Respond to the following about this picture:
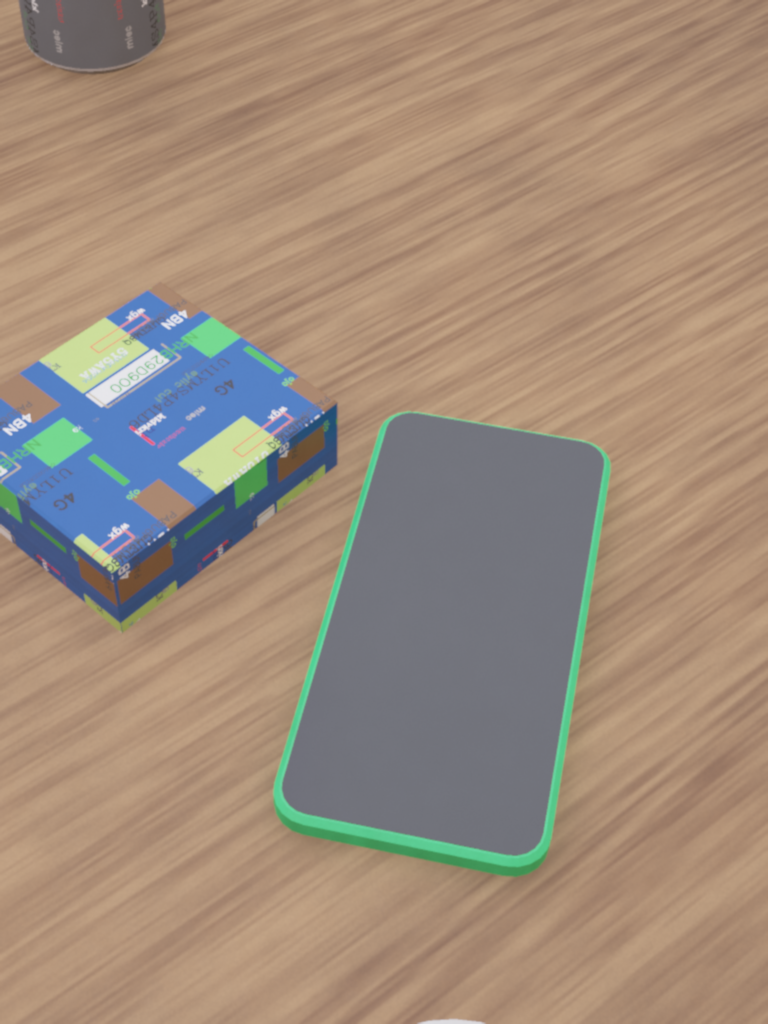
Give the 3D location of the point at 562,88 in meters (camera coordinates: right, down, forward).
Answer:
(0.067, -0.158, 0.586)

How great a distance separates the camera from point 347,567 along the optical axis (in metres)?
0.425

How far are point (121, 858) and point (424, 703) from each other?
8.4 centimetres

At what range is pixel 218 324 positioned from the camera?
45.8cm

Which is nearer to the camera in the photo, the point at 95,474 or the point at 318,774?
the point at 318,774

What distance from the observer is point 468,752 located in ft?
1.274

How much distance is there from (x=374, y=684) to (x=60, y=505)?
3.73 inches

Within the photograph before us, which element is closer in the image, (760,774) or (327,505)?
(760,774)

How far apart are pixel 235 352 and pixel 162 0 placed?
0.661 feet

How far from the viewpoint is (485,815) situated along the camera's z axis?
377 mm

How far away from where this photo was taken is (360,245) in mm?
525

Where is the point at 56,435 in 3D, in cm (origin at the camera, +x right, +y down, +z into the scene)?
(-8.9, -2.1, 42.7)

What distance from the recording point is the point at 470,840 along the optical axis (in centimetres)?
37.2

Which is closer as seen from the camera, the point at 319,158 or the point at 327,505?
the point at 327,505

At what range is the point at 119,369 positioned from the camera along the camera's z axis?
1.458 ft

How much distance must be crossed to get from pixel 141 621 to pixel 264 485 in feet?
0.164

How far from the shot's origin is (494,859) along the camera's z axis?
1.215 ft
